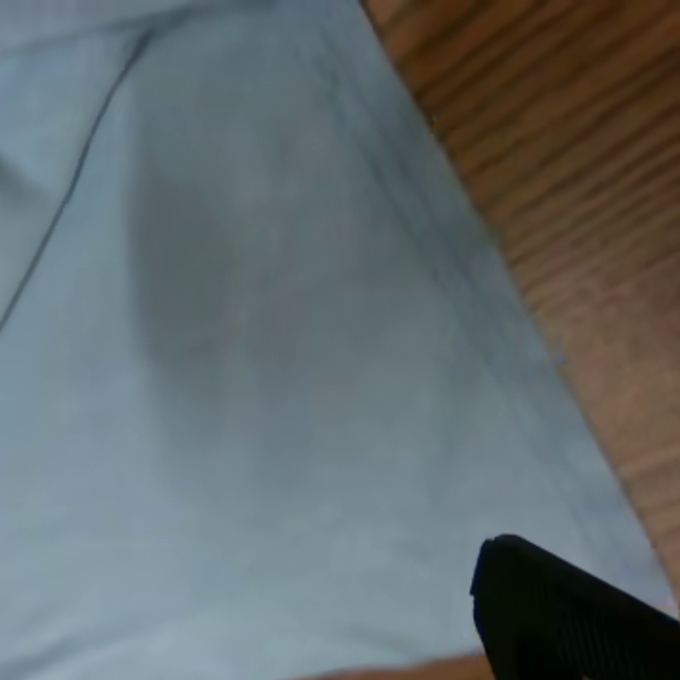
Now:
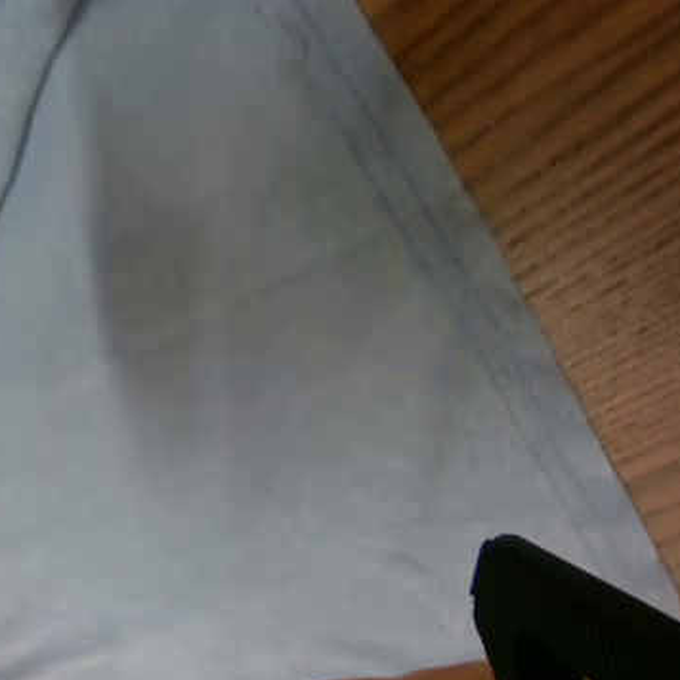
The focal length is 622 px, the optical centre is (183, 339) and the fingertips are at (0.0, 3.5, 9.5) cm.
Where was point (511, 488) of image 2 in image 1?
[514, 485]
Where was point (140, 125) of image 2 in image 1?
[186, 149]
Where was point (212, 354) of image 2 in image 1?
[239, 354]
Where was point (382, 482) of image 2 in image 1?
[394, 479]
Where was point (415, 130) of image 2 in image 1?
[429, 157]
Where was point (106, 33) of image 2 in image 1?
[161, 70]
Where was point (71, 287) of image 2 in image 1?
[115, 291]
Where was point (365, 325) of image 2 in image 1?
[382, 330]
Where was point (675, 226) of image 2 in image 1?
[663, 247]
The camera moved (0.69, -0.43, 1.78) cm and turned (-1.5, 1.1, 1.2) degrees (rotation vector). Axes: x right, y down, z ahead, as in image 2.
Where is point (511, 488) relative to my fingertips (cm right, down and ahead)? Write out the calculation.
Same point in image 1: (514, 485)
Lens distortion: small
With the camera's turn undone = (514, 485) rotated by (1.5, -1.1, -1.2) degrees = (500, 460)
Shift in y = 460 - 488 = -28 px
Pixels from centre = 460 - 339 = 121 px
Depth = (focal length * move down - pixels from centre * move ahead) / shift = (622 * (-0.43) - 121 * 1.78) / (-28) = (-267.46 - 215.38) / (-28) = -482.84 / (-28) = 17.2 cm
Right of the camera = (x - centre x) * depth / focal length = (511 - 183) * 17.2 / 622 = 9.1 cm
Down from the camera = (y - centre y) * depth / focal length = (488 - 339) * 17.2 / 622 = 4.1 cm
Offset = (right, down, depth) - fingertips = (9.1, 4.1, 17.2) - (0.0, 3.5, 9.5) = (9.1, 0.6, 7.7) cm
Between the fingers? no
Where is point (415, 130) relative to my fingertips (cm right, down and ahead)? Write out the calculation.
Same point in image 1: (429, 157)
Lens distortion: small
With the camera's turn undone = (429, 157) rotated by (1.5, -1.1, -1.2) degrees = (413, 136)
Shift in y = 136 - 130 = 6 px, too small to triangulate
Depth by eye ~ 13.0 cm
Right of the camera = (x - centre x) * depth / focal length = (415 - 183) * 13.0 / 622 = 4.8 cm
Down from the camera = (y - centre y) * depth / focal length = (130 - 339) * 13.0 / 622 = -4.4 cm
Offset = (right, down, depth) - fingertips = (4.8, -4.4, 13.0) - (0.0, 3.5, 9.5) = (4.8, -7.9, 3.5) cm
Between the fingers? no
